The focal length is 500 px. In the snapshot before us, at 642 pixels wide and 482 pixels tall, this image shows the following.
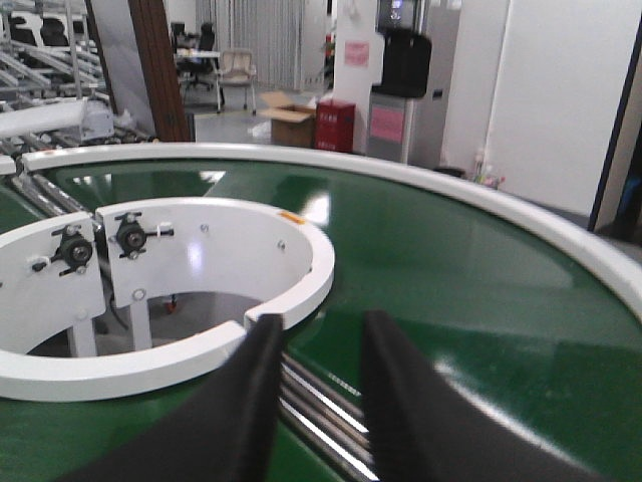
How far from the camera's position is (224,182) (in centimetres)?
139.4

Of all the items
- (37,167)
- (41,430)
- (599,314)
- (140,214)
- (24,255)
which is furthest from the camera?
(37,167)

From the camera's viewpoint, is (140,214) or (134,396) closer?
(134,396)

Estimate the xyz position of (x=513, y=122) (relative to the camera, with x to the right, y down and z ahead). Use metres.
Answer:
(1.287, -0.697, 3.378)

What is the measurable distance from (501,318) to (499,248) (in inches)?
11.13

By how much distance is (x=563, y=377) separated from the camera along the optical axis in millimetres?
666

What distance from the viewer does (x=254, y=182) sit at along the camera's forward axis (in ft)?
4.604

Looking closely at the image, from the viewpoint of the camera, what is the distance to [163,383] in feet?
1.980

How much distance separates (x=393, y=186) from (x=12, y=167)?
104.7 cm

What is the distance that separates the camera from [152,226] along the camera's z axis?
109.3 centimetres

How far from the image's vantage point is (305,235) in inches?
37.85

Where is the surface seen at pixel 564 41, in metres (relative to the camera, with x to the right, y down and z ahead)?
(1.460, -1.110, 3.031)

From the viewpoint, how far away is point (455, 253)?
39.99 inches

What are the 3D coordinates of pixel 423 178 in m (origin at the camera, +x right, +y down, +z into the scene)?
(0.287, -0.133, 1.408)

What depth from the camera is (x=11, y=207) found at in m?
1.148

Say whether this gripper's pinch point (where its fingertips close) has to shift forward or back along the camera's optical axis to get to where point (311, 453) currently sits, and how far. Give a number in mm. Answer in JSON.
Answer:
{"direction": "forward", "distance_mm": 414}

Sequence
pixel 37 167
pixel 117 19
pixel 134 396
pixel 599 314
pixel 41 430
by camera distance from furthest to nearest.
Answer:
pixel 117 19 > pixel 37 167 > pixel 599 314 > pixel 134 396 > pixel 41 430

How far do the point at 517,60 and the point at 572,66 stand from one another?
34.5cm

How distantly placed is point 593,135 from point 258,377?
11.325 ft

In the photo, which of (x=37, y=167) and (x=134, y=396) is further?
(x=37, y=167)

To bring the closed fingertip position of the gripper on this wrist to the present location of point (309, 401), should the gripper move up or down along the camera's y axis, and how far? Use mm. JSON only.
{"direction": "down", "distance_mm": 185}

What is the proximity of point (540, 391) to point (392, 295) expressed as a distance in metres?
0.275

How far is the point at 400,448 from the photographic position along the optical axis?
3.58 inches

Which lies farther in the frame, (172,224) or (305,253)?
(172,224)

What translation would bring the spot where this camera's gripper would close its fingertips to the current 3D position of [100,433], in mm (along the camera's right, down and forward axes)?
(-241, 196, 423)

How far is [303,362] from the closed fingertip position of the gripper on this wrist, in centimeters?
58.0

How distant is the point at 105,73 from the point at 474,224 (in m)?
1.824
